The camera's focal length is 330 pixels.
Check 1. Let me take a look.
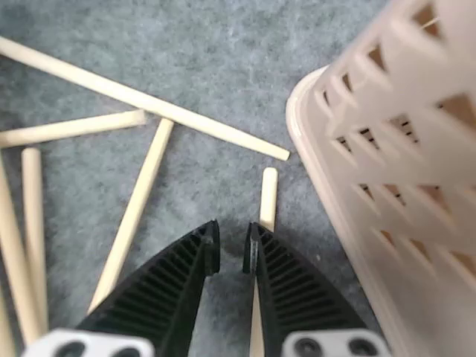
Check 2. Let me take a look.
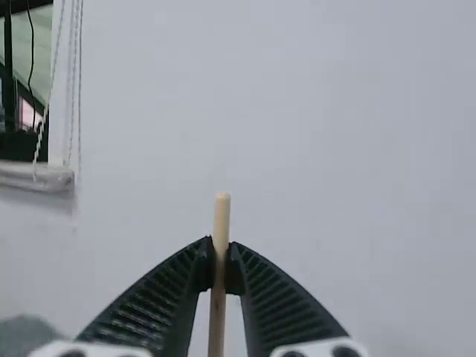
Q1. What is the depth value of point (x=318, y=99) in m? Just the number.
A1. 0.303

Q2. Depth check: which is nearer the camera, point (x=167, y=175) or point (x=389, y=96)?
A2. point (x=389, y=96)

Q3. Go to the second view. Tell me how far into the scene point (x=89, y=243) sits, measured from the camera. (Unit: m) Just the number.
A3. 0.462

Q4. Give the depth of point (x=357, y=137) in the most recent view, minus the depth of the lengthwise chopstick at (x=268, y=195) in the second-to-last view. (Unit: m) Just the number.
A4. 0.158

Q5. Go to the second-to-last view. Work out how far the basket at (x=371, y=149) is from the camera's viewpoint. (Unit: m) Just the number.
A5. 0.087

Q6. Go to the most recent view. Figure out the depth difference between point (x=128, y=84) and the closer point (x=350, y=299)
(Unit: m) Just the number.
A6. 0.107

